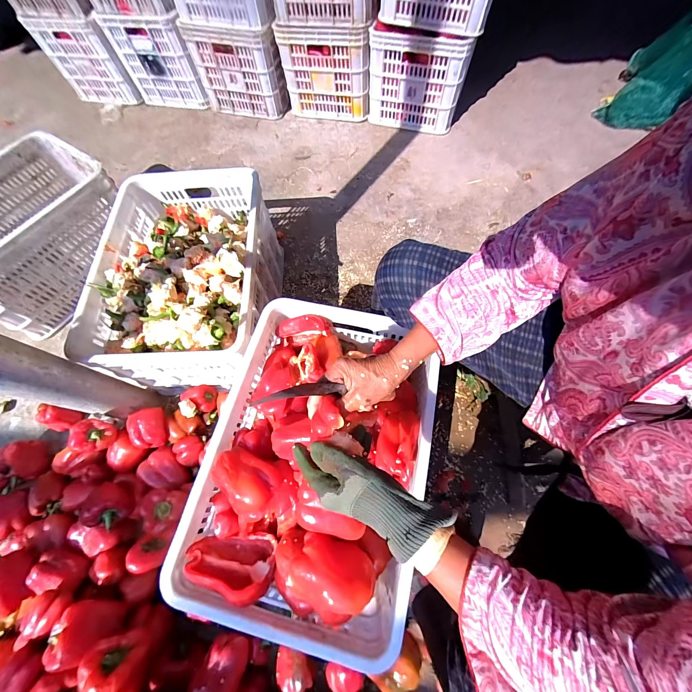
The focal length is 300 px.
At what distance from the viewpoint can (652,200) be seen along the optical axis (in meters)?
0.195

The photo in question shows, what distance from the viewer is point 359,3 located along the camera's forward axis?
1018 millimetres

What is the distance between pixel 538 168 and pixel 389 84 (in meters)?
0.653

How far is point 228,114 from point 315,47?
0.469 meters

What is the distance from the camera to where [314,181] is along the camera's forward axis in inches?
44.52

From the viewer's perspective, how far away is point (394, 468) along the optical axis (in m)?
0.475

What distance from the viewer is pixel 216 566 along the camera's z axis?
460 mm

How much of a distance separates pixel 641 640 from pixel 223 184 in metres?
1.009

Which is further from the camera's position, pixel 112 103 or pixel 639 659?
pixel 112 103

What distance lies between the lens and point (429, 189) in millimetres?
1104

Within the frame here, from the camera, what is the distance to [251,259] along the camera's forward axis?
64.8cm

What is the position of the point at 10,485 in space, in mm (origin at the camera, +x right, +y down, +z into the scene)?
(-819, 342, 723)

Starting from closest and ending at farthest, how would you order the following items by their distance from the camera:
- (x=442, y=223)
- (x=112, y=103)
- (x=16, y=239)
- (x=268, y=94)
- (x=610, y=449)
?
(x=610, y=449) < (x=16, y=239) < (x=442, y=223) < (x=268, y=94) < (x=112, y=103)

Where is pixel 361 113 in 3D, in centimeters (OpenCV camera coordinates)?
(6.5, -98.7, 125.7)

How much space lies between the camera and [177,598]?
1.400 ft

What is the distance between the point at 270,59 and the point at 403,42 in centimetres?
50.6

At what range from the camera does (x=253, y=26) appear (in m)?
1.070

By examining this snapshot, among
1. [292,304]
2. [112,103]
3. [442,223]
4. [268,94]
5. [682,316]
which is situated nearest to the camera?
[682,316]

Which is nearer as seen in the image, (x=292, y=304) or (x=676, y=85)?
(x=292, y=304)

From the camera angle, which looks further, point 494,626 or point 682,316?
point 494,626

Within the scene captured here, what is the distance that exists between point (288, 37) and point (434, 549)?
1.573 m

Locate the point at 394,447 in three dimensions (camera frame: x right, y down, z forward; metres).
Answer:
(0.083, 0.173, 0.506)

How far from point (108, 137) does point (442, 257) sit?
5.477 ft
